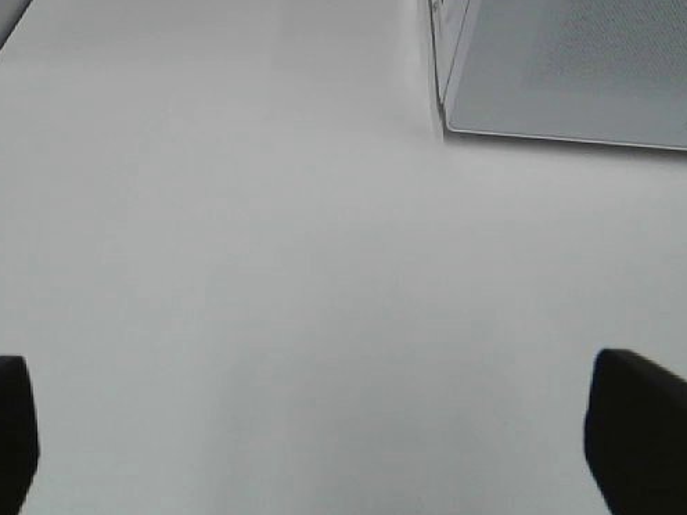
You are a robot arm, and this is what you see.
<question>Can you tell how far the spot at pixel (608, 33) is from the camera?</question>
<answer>44 cm</answer>
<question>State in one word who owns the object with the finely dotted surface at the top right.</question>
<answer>Unknown</answer>
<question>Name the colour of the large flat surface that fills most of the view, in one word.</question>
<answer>White</answer>
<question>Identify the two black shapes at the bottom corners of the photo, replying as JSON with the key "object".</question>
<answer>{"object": "gripper fingers"}</answer>
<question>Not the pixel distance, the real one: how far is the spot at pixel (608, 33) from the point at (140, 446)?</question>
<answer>38 cm</answer>
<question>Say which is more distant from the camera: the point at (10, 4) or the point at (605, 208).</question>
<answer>the point at (10, 4)</answer>
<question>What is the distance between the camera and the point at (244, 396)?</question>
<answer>38 cm</answer>
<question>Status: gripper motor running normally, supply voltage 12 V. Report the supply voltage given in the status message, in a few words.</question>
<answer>12 V</answer>
